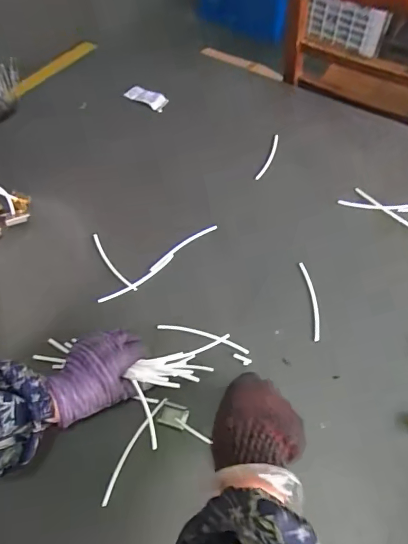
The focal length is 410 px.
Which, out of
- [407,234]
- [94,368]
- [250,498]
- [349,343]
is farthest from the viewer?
[407,234]

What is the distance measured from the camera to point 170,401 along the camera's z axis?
1.678ft

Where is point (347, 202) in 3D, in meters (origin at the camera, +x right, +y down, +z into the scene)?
(0.246, -0.118, 0.696)

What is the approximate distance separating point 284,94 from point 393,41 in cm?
174.2

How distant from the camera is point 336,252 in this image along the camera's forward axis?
2.036 ft

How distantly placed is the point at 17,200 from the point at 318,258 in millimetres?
496

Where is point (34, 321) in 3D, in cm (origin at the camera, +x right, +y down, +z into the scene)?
(-25.8, 7.6, 64.7)

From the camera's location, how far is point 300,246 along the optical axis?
0.622 metres

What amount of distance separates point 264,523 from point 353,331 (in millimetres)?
328

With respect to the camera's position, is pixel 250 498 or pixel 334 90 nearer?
pixel 250 498

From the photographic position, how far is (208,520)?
1.055 ft

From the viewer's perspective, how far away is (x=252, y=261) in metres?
0.636

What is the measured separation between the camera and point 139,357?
50.5cm

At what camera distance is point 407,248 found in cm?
63.0

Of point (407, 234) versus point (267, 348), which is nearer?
point (267, 348)

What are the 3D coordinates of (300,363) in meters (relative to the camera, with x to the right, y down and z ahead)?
(0.128, 0.121, 0.541)

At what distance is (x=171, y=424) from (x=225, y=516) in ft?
0.611

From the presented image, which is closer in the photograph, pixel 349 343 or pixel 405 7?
pixel 349 343

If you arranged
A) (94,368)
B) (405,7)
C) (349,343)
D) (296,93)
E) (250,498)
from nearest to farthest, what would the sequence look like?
(250,498)
(94,368)
(349,343)
(405,7)
(296,93)

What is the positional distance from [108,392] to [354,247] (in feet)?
1.329

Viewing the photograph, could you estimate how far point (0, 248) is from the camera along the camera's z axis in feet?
2.196

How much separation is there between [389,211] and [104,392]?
1.738 feet

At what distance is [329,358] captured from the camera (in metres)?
0.542
